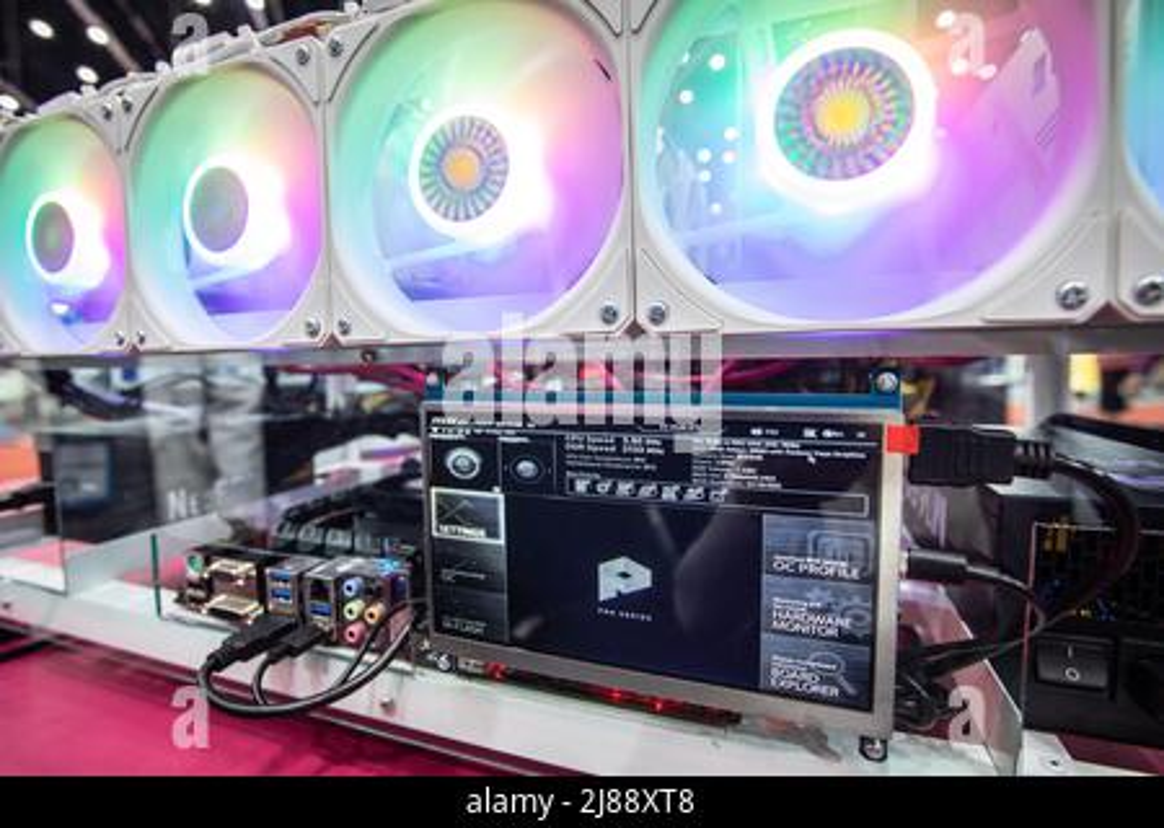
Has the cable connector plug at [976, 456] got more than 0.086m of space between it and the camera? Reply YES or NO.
YES.
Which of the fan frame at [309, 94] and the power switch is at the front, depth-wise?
The power switch.
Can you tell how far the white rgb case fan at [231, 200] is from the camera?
Roughly 0.269m.
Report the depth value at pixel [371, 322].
Roughly 0.242m.
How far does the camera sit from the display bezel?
Roughly 0.222m.
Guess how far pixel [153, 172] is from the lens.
Roughly 0.284m.
